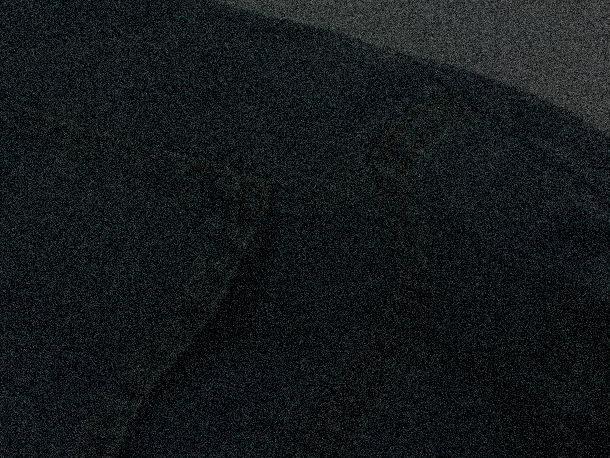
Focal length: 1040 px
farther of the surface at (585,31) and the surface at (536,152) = the surface at (585,31)
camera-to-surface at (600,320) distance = 19.6 cm
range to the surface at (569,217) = 20.2 cm
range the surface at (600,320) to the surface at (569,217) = 2.1 cm
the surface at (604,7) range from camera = 29.7 cm
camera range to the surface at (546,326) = 20.3 cm
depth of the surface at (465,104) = 22.2 cm
